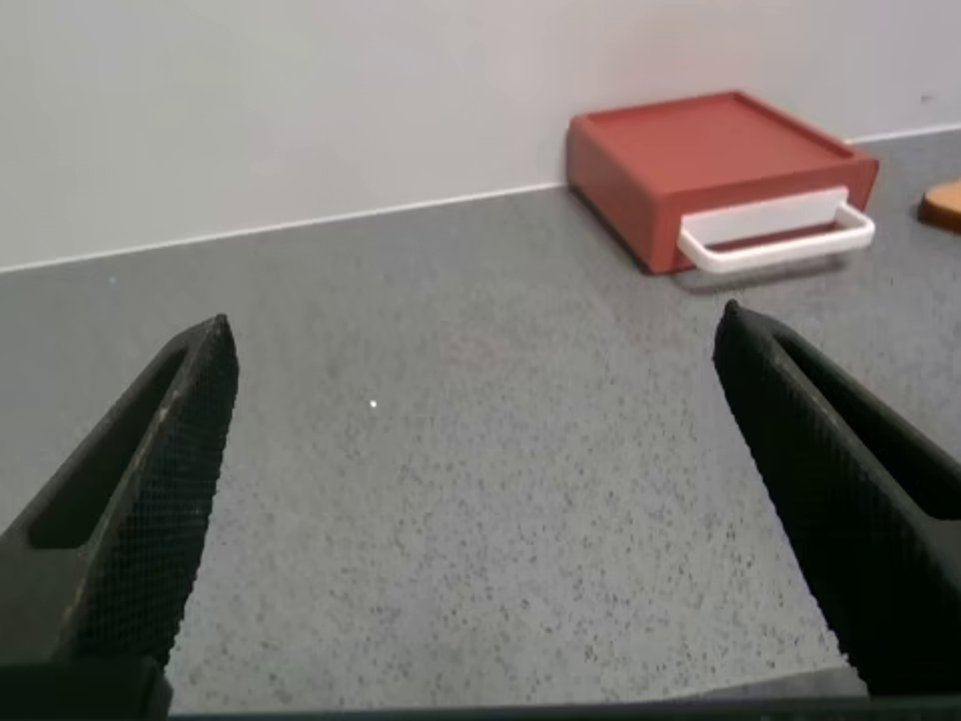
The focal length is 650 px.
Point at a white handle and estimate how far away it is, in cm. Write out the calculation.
Location: (717, 227)
Edges: (681, 248), (865, 216)
Size in the image = √((865 − 681)² + (248 − 216)²) = 187 px
True size ≈ 15.6 cm
Depth = focal length × true size / size in the image = 650 × 15.6 / 187 = 54.2 cm
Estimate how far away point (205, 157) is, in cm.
68.3
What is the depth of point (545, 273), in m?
0.600
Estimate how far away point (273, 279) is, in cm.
64.7
